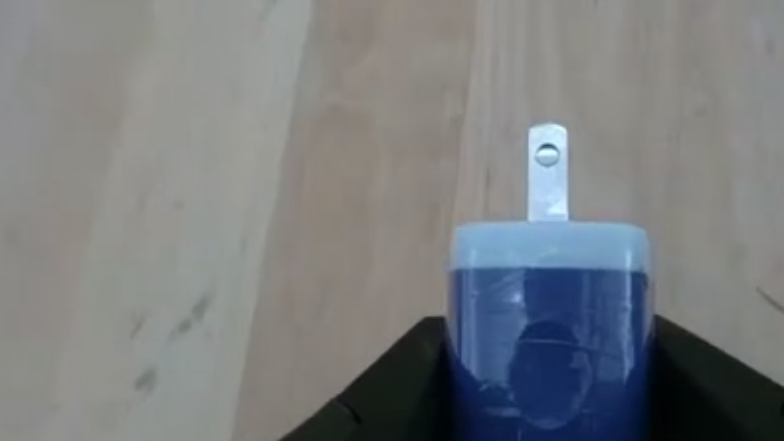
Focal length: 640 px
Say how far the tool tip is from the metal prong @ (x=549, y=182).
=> 2.9cm
